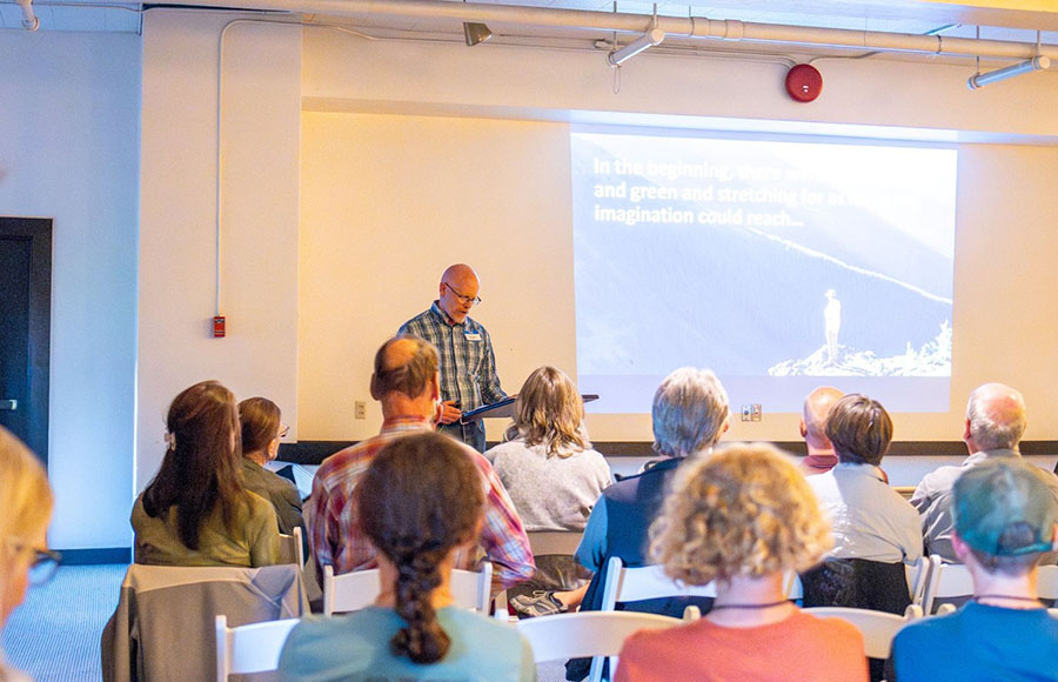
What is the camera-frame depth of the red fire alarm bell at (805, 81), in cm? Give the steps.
Opposite edges: (803, 63), (803, 103)
Real size across the view ≈ 25.1 cm
Size in the image = 103 - 63 = 40 px
Focal length ≈ 1050 px
Distance = focal length * real size / size in the image = 1050 * 25.1 / 40 = 658.9 cm
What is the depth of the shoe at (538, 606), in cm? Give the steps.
Opposite edges: (512, 608), (561, 600)
Real size across the view ≈ 16.0 cm
Size in the image = sqrt((561 - 512)^2 + (608 - 600)^2) = 50 px
Distance = focal length * real size / size in the image = 1050 * 16.0 / 50 = 336.0 cm
